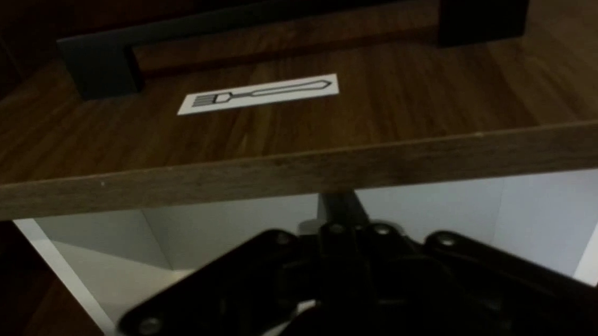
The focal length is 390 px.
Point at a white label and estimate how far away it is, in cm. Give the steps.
Location: (316, 86)
Edge pixels: (181, 105), (338, 83)
Apparent span = sqrt((338 - 181)^2 + (105 - 83)^2) = 159 px
True span: about 7.3 cm
Distance = focal length * true span / apparent span = 390 * 7.3 / 159 = 17.9 cm
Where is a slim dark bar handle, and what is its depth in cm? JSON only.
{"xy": [484, 5], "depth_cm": 16.5}
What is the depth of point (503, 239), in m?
0.274
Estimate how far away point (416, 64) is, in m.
0.169
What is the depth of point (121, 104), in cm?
19.8
